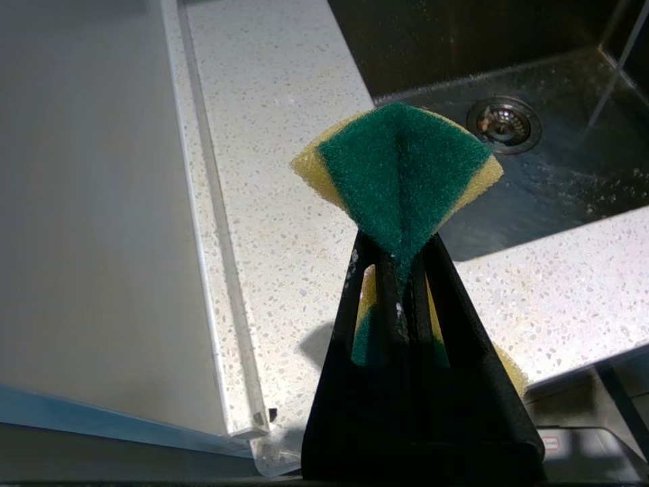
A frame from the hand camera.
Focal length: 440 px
| the spot at pixel (566, 305) or the spot at pixel (289, 245) in front | spot at pixel (566, 305) |
| the spot at pixel (543, 370) z-depth (inches) | 11.2 |
| the spot at pixel (546, 366) camera range (inches) | 11.3 |
| depth to the spot at pixel (192, 256) (inches) | 11.7 |
| direct distance the spot at pixel (261, 316)–the spot at pixel (606, 258) (inches) | 10.4 |
| the spot at pixel (261, 316) distance to camera (inches) | 12.8 |
